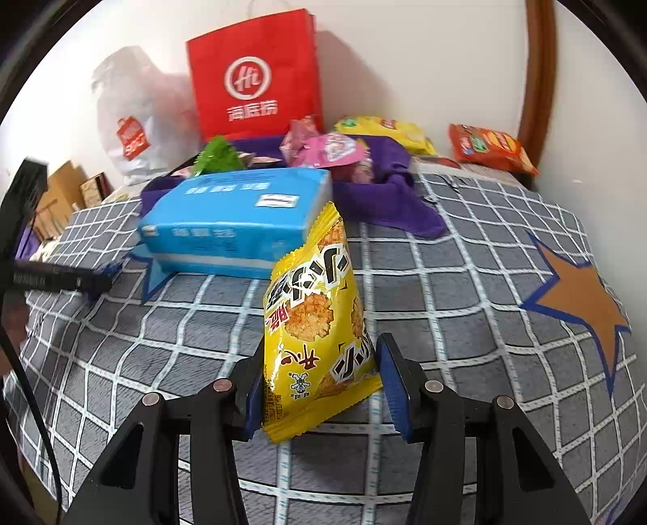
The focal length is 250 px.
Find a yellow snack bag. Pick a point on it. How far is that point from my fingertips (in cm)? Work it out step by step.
Where the fingertips would meet: at (330, 343), depth ≈ 12.9 cm
Yellow snack bag: at (320, 363), depth ≈ 8.5 cm
Forward = object depth - fingertip depth = 8.5 - 12.9 = -4.4 cm
Right of the fingertips ≈ -0.4 cm
Down from the fingertips ≈ -0.5 cm
Distance = √(forward² + right² + down²) = √((-4.4)² + (-0.4)² + (-0.5)²) = 4.4 cm
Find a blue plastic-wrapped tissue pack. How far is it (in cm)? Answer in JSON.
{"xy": [232, 223], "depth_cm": 14.7}
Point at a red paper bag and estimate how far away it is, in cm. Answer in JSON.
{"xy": [254, 73], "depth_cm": 30.0}
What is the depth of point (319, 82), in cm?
35.7
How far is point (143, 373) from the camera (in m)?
0.12
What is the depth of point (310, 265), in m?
0.10
